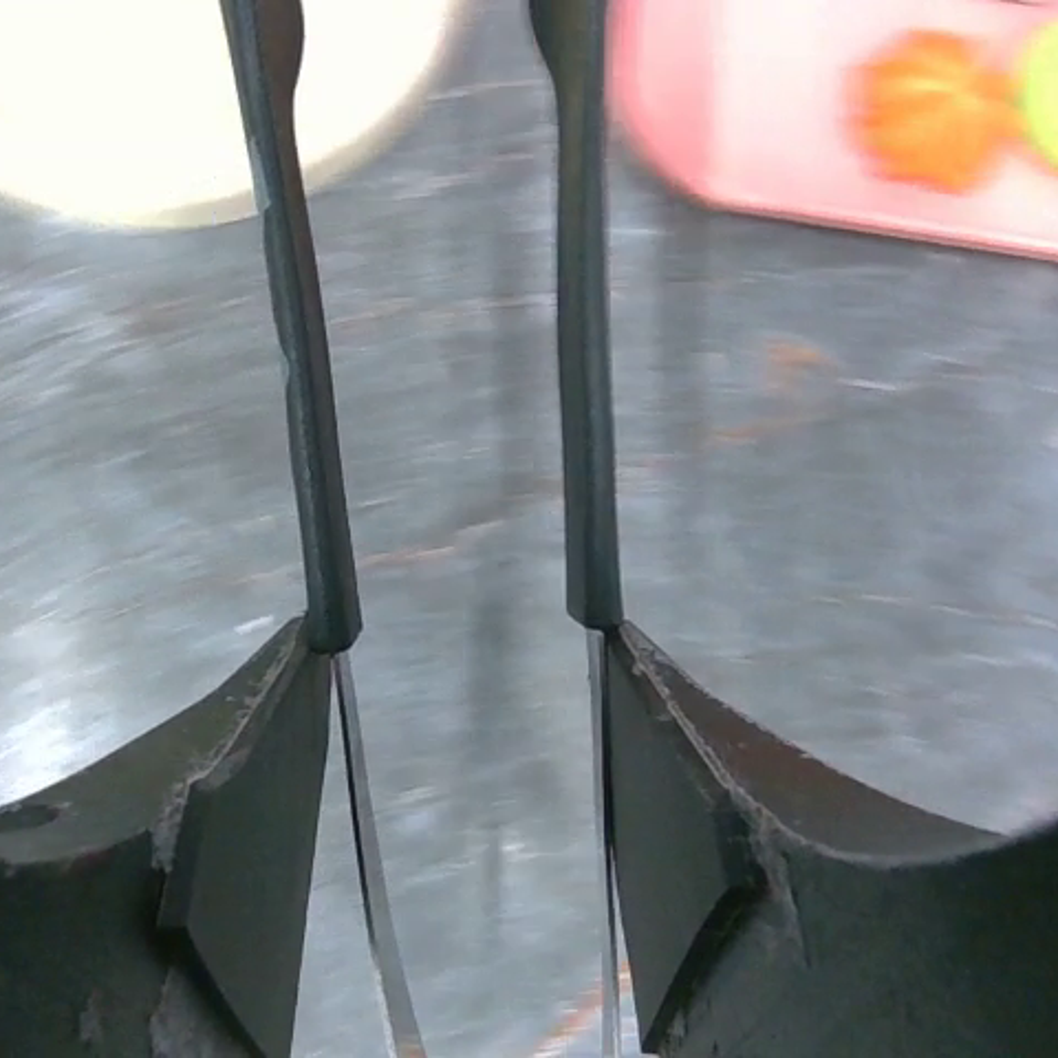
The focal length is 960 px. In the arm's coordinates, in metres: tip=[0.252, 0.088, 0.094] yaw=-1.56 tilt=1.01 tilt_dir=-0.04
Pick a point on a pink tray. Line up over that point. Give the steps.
Pink tray: pixel (730, 67)
Where the gripper would land: (444, 641)
Error right in the picture: about 0.076 m
Error up in the picture: about 0.151 m
Picture right, in the arm's axes = (cos(yaw), sin(yaw)) = (cos(-1.56), sin(-1.56)) = (0.011, -1.000)
Picture up, in the arm's axes = (-sin(yaw), cos(yaw)) = (1.000, 0.011)
Move = error right * picture right + error up * picture up = 0.076 * (0.011, -1.000) + 0.151 * (1.000, 0.011) = (0.152, -0.074) m
Target = tip + move = (0.252, 0.088) + (0.152, -0.074) = (0.404, 0.014) m
Distance to move = sqrt(0.152^2 + (-0.074)^2) = 0.169 m
Lined up to begin with (within 0.02 m)? 0.169 >= 0.02, so no
